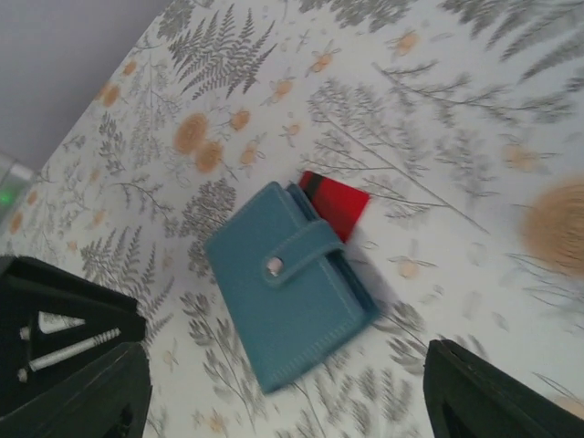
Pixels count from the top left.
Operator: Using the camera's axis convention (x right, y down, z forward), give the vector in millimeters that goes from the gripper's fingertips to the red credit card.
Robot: (33, -47, 145)
